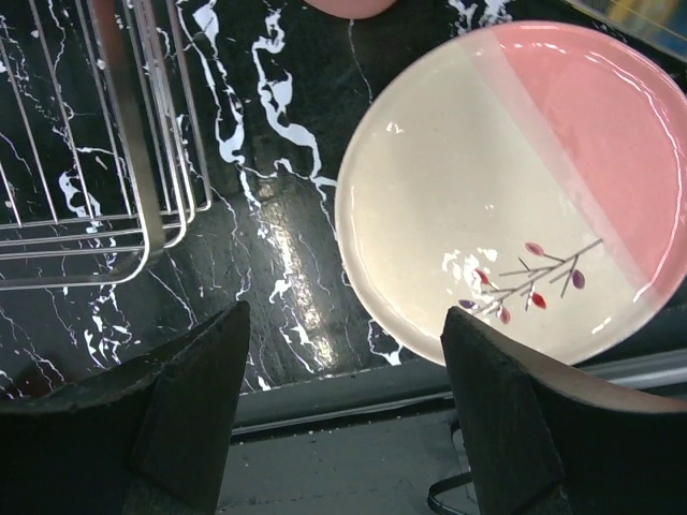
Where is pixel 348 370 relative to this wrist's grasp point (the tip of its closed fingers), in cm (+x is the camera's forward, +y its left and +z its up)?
(16.4, -0.2, -6.2)

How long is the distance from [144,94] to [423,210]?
0.653ft

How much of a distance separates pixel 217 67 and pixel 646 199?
0.27m

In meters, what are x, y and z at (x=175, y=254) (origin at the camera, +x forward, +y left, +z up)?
(0.308, 0.127, 0.005)

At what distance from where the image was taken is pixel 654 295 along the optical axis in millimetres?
250

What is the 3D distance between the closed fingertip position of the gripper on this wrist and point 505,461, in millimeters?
72

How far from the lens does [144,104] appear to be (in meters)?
0.28

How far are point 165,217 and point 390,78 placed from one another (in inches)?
7.11

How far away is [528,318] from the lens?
0.891ft

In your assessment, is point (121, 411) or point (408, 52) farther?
point (408, 52)

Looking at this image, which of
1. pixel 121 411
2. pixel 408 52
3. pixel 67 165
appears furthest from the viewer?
pixel 67 165

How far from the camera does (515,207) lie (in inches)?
10.02

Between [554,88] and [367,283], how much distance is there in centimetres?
15.8

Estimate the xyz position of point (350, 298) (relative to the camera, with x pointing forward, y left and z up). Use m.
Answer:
(0.296, -0.002, -0.026)

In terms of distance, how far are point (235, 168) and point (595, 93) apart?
21.9cm

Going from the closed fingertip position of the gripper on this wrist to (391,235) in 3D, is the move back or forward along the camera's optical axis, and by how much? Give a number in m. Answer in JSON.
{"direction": "forward", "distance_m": 0.120}

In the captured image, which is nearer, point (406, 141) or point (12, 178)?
point (406, 141)

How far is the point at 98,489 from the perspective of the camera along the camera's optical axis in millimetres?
63

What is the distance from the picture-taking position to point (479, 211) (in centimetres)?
25.8

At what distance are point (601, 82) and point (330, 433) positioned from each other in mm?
298

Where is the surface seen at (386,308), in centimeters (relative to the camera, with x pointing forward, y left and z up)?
(28.3, -2.6, -3.1)

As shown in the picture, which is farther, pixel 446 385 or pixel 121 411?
pixel 446 385

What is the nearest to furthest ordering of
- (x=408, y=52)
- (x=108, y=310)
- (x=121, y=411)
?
(x=121, y=411) → (x=408, y=52) → (x=108, y=310)

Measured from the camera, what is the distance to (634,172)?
0.776 feet

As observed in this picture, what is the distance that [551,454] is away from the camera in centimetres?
7.1

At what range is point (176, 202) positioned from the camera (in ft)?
0.97

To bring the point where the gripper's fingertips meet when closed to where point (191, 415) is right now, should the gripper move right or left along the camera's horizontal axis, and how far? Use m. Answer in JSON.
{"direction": "left", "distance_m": 0.034}
